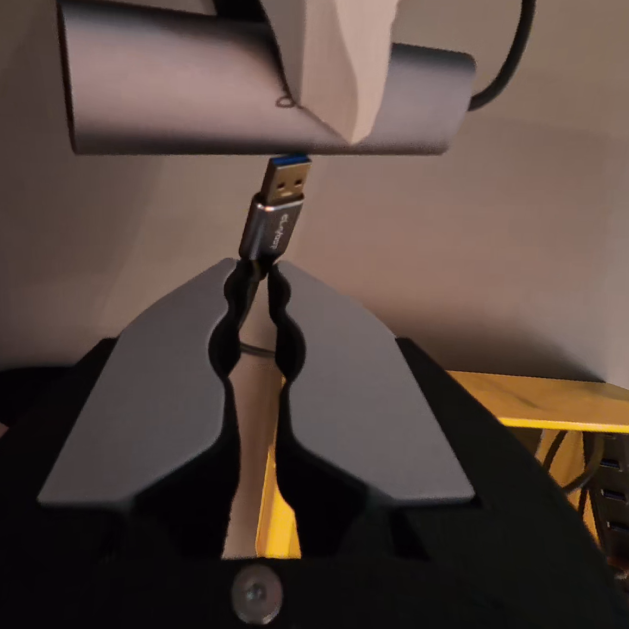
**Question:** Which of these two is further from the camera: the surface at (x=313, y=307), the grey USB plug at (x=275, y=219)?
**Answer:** The grey USB plug at (x=275, y=219) lies farther out.

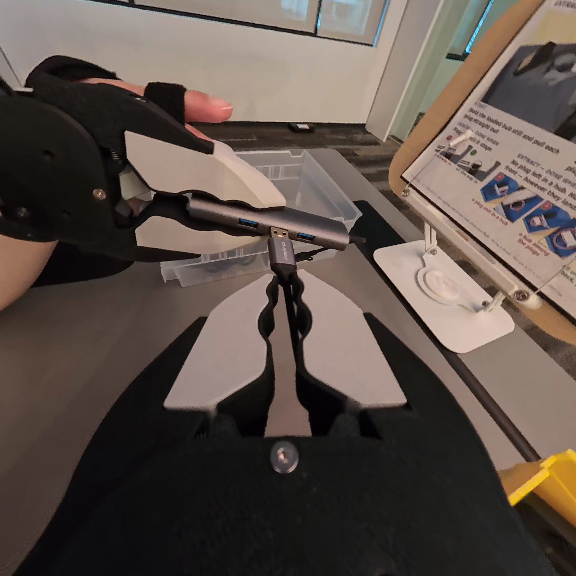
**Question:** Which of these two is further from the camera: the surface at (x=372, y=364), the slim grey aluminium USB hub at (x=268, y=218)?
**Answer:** The slim grey aluminium USB hub at (x=268, y=218) lies farther out.

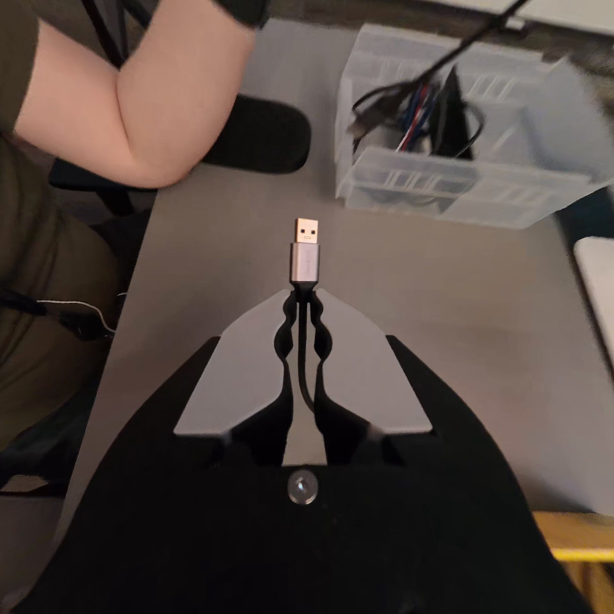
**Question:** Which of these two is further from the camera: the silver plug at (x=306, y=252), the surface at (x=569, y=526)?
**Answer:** The surface at (x=569, y=526) lies farther out.

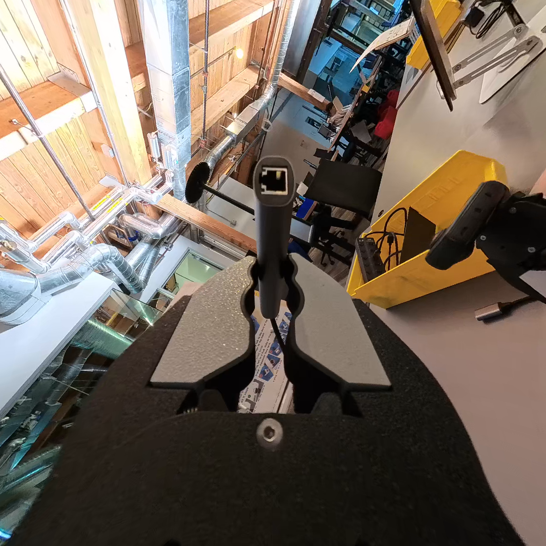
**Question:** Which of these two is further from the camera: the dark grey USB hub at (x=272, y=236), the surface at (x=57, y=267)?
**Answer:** The surface at (x=57, y=267) lies farther out.

